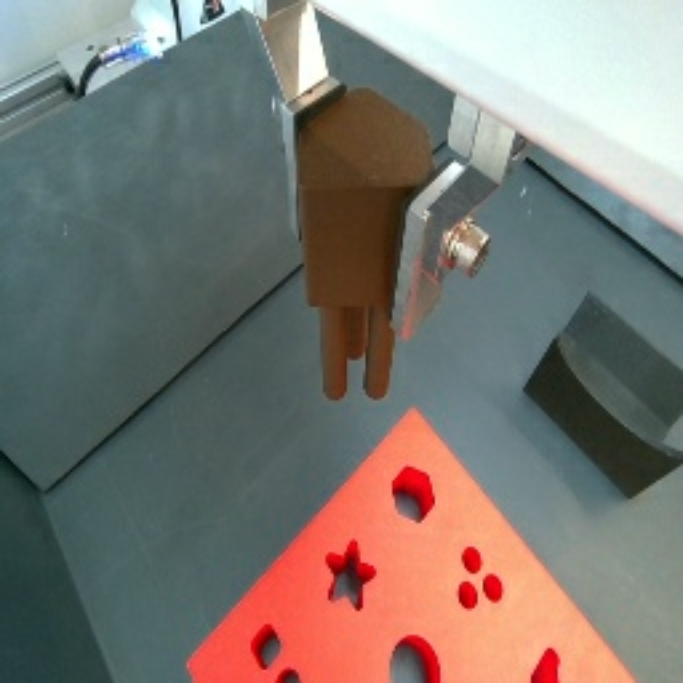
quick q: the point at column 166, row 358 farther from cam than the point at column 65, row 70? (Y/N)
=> N
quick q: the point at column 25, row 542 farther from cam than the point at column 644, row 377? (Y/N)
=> N
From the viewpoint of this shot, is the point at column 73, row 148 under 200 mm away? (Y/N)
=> N
